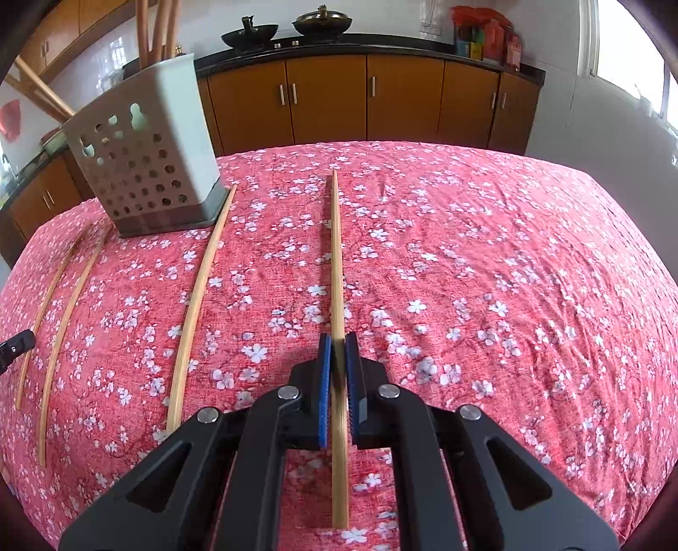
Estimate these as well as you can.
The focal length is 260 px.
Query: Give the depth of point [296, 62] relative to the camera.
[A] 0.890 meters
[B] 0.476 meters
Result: [A] 0.890 meters
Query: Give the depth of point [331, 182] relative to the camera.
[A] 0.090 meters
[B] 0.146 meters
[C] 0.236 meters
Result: [C] 0.236 meters
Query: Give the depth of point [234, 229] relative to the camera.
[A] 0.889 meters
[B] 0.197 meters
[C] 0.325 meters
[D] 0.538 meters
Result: [B] 0.197 meters
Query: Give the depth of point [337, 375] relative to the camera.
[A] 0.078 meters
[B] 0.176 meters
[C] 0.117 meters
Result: [C] 0.117 meters
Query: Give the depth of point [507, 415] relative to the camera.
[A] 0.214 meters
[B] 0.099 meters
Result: [B] 0.099 meters
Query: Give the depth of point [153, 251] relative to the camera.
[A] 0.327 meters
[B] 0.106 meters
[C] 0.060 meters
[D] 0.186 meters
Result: [D] 0.186 meters
